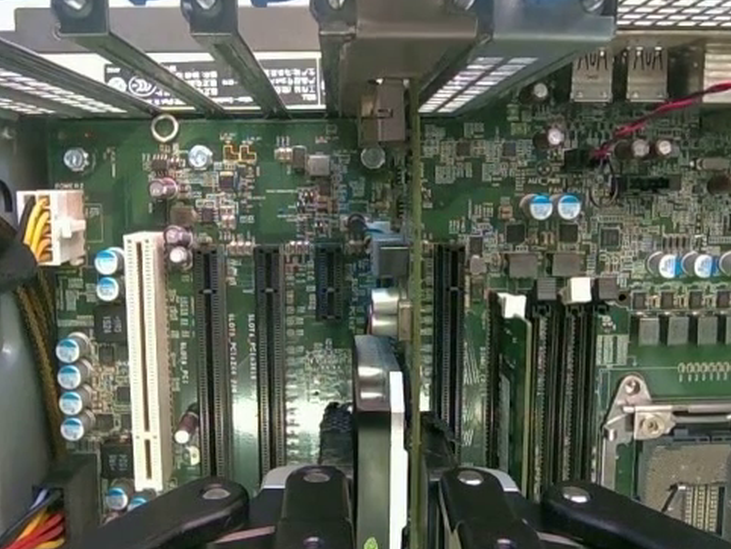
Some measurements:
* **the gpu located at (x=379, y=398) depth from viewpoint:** 13.6 cm
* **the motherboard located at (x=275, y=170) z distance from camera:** 20.1 cm
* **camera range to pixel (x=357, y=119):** 19.9 cm
